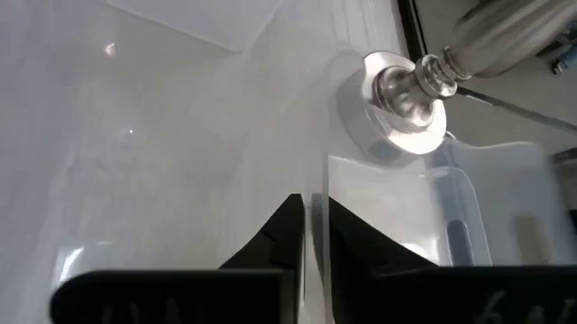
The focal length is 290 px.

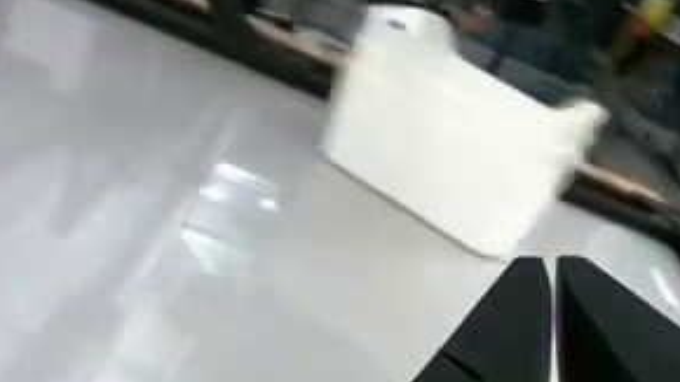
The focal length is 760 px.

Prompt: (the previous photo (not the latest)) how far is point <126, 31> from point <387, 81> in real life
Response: About 9.7 in

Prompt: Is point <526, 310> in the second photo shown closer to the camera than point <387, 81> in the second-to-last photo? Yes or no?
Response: Yes

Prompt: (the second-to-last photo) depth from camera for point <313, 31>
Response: About 13.6 in

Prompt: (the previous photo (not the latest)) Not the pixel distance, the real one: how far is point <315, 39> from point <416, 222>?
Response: About 9.3 in

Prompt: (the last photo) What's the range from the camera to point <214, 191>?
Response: About 20.7 in

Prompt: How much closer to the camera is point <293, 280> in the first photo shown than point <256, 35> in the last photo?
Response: 28.4 in

